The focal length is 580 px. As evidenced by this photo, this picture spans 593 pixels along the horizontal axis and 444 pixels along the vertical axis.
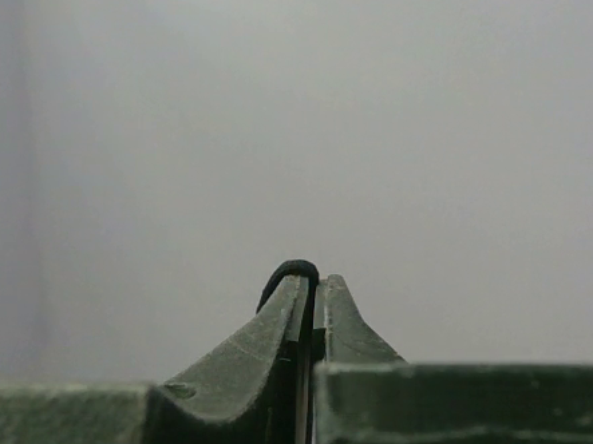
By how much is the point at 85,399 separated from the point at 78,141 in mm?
854

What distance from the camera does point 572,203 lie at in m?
0.542

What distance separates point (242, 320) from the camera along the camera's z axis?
2.475ft

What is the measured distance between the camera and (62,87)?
822mm

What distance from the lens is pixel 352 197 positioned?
64.9 centimetres

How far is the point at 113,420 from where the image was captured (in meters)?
0.033

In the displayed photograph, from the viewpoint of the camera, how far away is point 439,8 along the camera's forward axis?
567 millimetres

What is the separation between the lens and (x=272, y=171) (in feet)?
2.268

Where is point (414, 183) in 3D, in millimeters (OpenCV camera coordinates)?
(126, -41, 612)

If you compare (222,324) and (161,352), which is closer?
(222,324)

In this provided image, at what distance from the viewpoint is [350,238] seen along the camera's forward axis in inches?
26.00

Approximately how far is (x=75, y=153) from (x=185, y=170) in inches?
7.49

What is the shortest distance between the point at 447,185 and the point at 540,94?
0.416 ft

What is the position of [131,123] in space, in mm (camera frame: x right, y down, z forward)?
(-214, -129, 776)

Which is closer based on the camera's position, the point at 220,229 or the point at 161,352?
the point at 220,229

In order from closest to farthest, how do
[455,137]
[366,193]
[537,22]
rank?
[537,22] < [455,137] < [366,193]

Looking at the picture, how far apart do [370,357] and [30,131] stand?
878mm

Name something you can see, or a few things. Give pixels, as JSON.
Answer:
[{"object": "thin dark strap", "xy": [300, 266]}]
